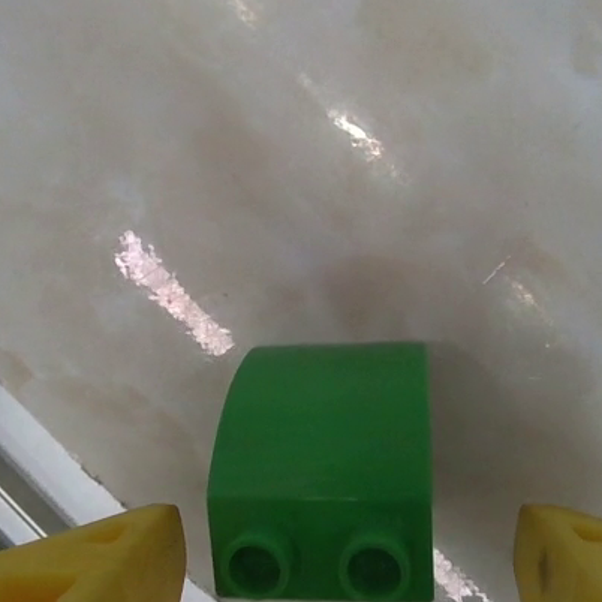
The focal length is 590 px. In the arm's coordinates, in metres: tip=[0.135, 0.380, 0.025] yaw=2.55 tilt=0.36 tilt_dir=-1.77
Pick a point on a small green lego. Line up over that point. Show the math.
Small green lego: pixel (321, 470)
Spot straight below the gripper: (350, 534)
Offset right in the image ≈ -0.002 m
Offset up in the image ≈ 0.014 m
Image right, in the arm's axes = (cos(yaw), sin(yaw)) = (cos(2.55), sin(2.55)) = (-0.830, 0.558)
Image up, in the arm's axes = (-sin(yaw), cos(yaw)) = (-0.558, -0.830)
Move = offset right × image right + offset up × image up = -0.002 × (-0.830, 0.558) + 0.014 × (-0.558, -0.830) = (-0.006, -0.013) m
New position = tip + move = (0.135, 0.380) + (-0.006, -0.013) = (0.129, 0.367) m
Distance to move = √((-0.006)² + (-0.013)²) = 0.014 m
Already lined up (within 0.02 m)? 0.014 < 0.02, so yes
